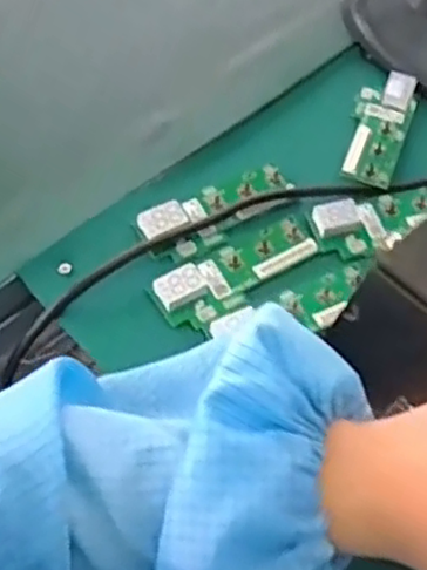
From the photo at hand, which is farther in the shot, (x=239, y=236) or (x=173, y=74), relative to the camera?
(x=173, y=74)

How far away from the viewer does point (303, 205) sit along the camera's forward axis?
48.7 cm

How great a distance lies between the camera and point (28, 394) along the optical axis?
33.7cm

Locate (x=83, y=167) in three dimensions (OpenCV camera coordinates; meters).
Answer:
(-0.078, -0.071, 0.494)

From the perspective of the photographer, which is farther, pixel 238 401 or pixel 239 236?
pixel 239 236

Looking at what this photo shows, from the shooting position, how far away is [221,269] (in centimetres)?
46.2

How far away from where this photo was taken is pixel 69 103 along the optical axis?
0.520m

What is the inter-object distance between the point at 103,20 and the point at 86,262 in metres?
0.195

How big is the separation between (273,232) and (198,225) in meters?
0.044

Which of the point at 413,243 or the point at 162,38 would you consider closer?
the point at 413,243

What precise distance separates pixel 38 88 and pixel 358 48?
21.9 cm

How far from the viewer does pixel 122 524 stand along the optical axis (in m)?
0.308

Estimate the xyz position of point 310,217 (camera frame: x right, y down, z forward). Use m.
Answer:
(0.058, -0.040, 0.481)

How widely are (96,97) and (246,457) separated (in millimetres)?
311

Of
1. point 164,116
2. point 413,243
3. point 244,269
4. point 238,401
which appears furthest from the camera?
point 164,116

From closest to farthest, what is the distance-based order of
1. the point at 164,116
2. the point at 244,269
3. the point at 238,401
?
the point at 238,401, the point at 244,269, the point at 164,116

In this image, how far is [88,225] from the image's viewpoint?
0.472 meters

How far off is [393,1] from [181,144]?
193 millimetres

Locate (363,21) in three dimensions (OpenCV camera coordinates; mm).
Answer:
(104, -183, 564)

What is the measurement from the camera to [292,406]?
0.303 metres

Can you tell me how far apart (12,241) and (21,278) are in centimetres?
2.4

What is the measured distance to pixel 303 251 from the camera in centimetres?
46.9

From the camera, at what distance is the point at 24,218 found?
0.471 meters
